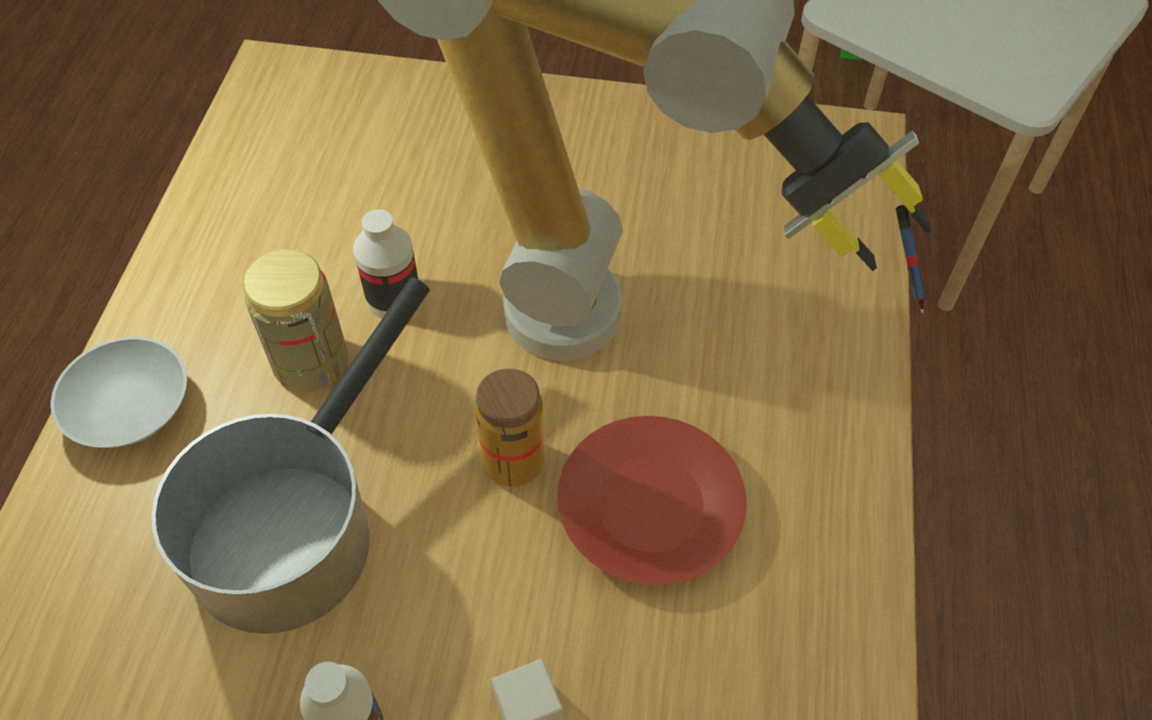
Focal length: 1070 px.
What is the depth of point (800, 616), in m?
0.952
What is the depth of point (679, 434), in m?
1.040
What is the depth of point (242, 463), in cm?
100.1
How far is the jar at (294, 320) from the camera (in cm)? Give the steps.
Real size ≈ 7.3 cm
Endpoints: (258, 333), (334, 307)
Size in the image = sqrt((334 - 258)^2 + (333 - 307)^2) = 80 px
Depth = focal length * real size / size in the image = 1070 * 7.3 / 80 = 97.6 cm
